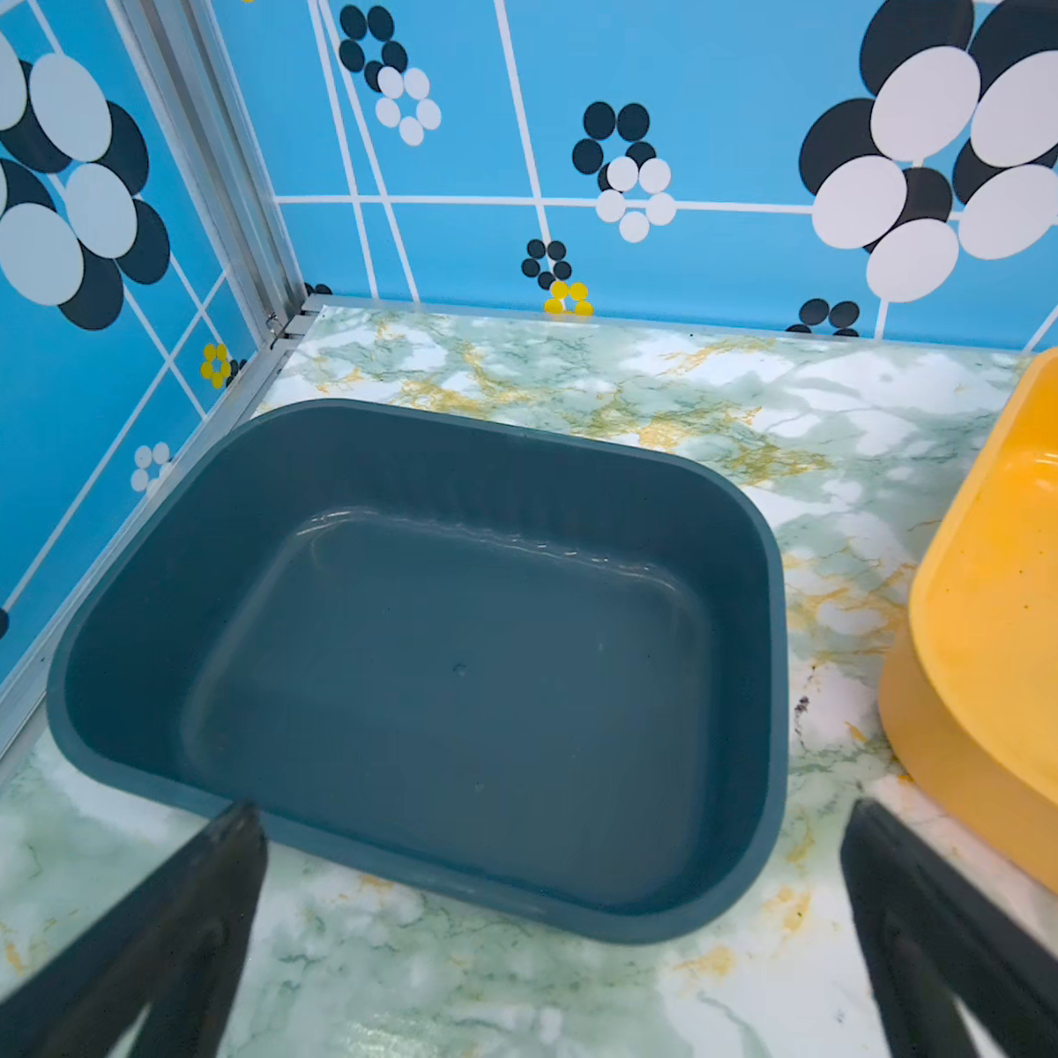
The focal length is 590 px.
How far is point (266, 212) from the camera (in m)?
0.442
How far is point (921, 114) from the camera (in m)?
0.354
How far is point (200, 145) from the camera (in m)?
0.396
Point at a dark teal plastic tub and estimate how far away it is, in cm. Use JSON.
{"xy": [433, 633], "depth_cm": 27.5}
